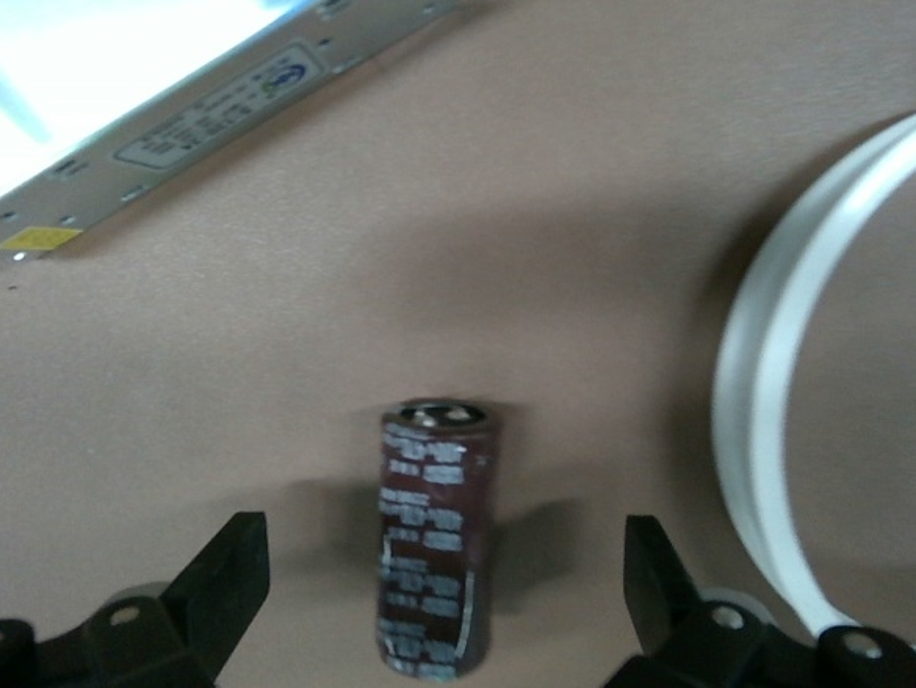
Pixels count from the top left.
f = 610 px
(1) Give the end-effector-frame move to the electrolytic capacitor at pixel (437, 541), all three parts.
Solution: 0.0 cm left, 1.3 cm up, 2.4 cm back
